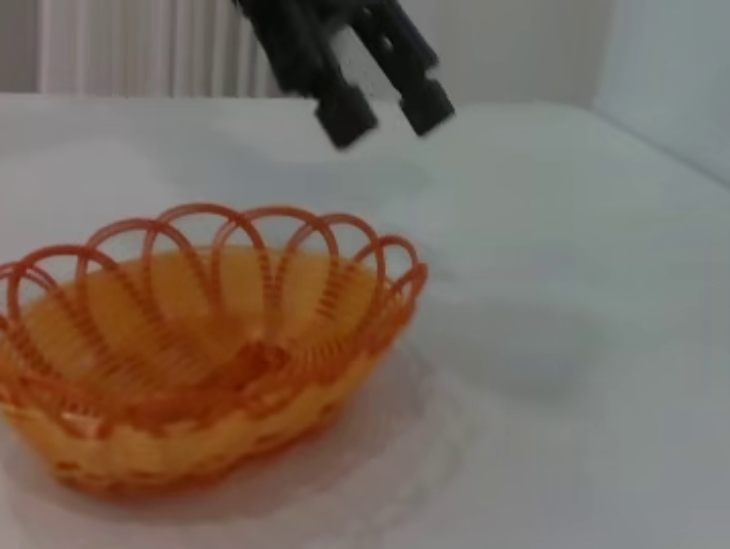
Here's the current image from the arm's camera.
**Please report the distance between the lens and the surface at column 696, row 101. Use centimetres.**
76.9 cm

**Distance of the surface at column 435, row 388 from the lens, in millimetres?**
447 mm

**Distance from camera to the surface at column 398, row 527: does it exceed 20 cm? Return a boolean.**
True

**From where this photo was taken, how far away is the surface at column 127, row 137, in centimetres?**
69.4 cm

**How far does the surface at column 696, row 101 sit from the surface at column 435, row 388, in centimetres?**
40.0 cm

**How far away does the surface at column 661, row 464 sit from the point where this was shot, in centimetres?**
41.3 cm

